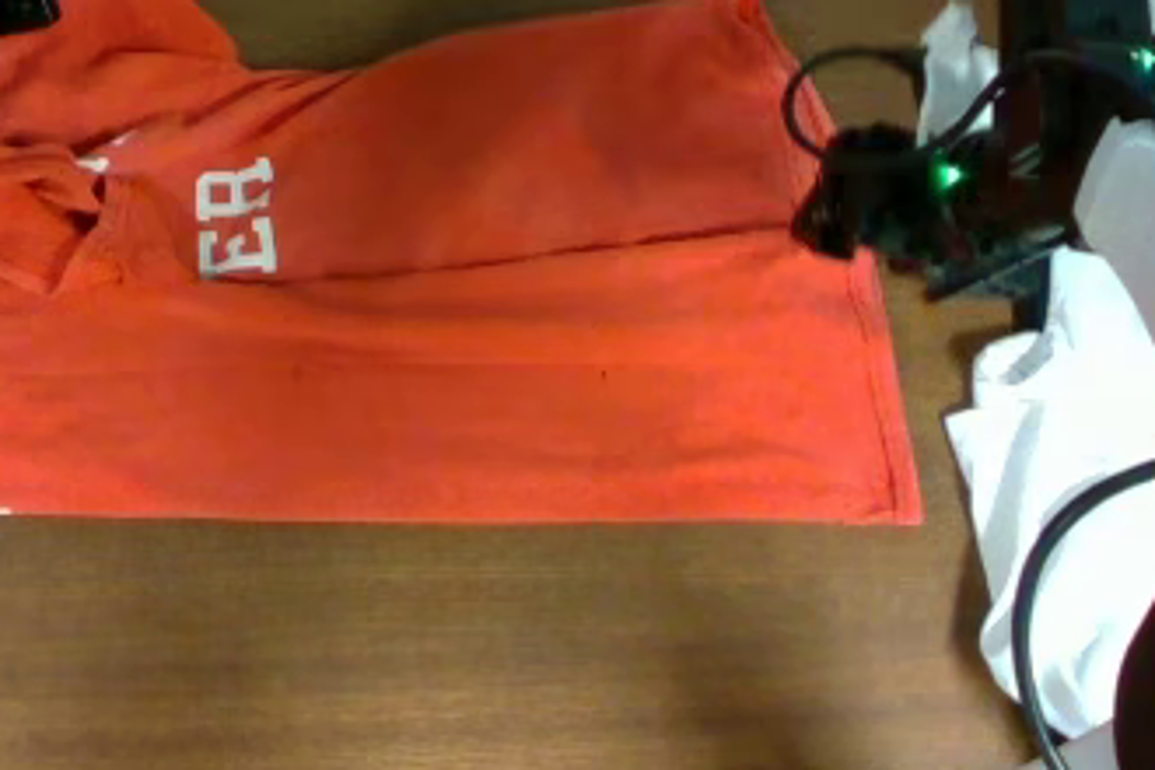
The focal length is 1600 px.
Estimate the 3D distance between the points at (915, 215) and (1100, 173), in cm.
17.5
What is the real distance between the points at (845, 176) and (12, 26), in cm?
48.3
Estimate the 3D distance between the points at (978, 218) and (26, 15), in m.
0.538
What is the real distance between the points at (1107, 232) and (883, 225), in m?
0.178
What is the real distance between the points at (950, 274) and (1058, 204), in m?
0.160
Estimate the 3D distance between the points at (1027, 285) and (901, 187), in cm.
8.2
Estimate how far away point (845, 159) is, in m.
0.802
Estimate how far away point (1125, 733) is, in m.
0.512
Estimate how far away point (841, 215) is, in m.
0.802
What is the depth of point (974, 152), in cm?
74.5
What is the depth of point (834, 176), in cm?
80.2
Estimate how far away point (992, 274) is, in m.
0.789
